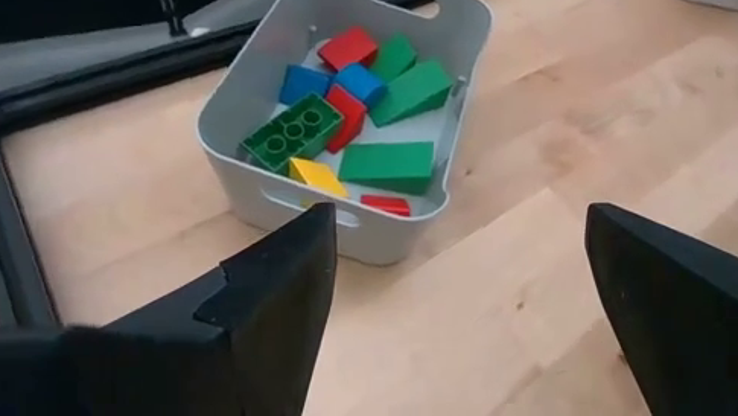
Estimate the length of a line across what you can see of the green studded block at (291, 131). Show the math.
Real size: about 3.8 cm
Edge pixels: (280, 115), (311, 159)
Size in pixels = sqrt((311 - 280)^2 + (159 - 115)^2) = 54 px
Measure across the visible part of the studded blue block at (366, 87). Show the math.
Real size: about 3.6 cm
Edge pixels: (343, 69), (380, 98)
Size in pixels = sqrt((380 - 343)^2 + (98 - 69)^2) = 47 px
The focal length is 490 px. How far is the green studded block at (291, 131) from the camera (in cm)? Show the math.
Distance from the camera = focal length * real size / size in pixels = 490 * 3.8 / 54 = 34.5 cm
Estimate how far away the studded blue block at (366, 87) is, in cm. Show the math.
Distance from the camera = focal length * real size / size in pixels = 490 * 3.6 / 47 = 37.5 cm
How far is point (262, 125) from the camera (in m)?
0.345
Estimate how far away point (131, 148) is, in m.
0.327
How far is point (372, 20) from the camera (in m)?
0.394
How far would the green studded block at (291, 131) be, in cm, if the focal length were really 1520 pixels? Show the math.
Distance from the camera = focal length * real size / size in pixels = 1520 * 3.8 / 54 = 107.0 cm
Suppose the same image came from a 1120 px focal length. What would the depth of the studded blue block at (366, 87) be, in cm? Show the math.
Distance from the camera = focal length * real size / size in pixels = 1120 * 3.6 / 47 = 85.8 cm
